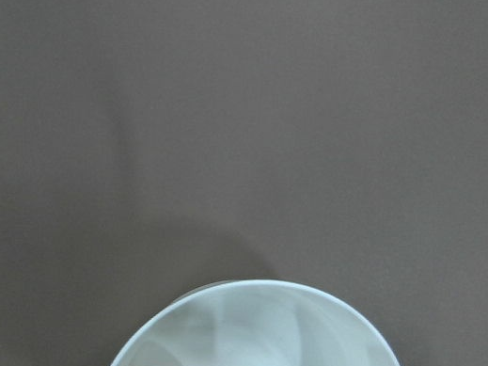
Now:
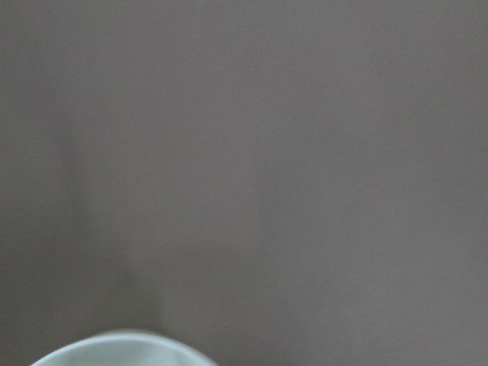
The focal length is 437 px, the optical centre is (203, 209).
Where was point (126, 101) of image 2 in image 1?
[223, 76]
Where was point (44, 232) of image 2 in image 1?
[128, 215]
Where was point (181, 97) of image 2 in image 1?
[283, 75]
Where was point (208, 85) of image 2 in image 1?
[312, 63]
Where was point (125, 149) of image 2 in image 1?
[219, 129]
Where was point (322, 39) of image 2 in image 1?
[439, 19]
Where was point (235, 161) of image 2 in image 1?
[335, 149]
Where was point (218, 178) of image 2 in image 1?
[315, 166]
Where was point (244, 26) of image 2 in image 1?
[355, 0]
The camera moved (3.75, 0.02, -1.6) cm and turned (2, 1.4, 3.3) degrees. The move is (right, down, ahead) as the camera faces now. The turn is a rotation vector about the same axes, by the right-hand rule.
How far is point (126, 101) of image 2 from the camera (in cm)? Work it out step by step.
In image 1: (223, 76)
Lens distortion: small
Without the rotation = (223, 76) rotated by (-2, -1.4, -3.3) degrees = (205, 92)
Parallax in x = 205 - 126 = 79 px
Pixels from centre = 205 - 203 = 2 px
Depth = (focal length · move right - pixels from centre · move ahead) / parallax = (437 · 3.75 - 2 · (-1.6)) / 79 = (1638.75 - (-3.2)) / 79 = 1641.95 / 79 = 20.8 cm
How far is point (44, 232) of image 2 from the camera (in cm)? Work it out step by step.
In image 1: (128, 215)
Lens distortion: small
Without the rotation = (128, 215) rotated by (-2, -1.4, -3.3) degrees = (118, 235)
Parallax in x = 118 - 44 = 74 px
Pixels from centre = 118 - 203 = -85 px
Depth = (focal length · move right - pixels from centre · move ahead) / parallax = (437 · 3.75 - (-85) · (-1.6)) / 74 = (1638.75 - 136) / 74 = 1502.75 / 74 = 20.3 cm
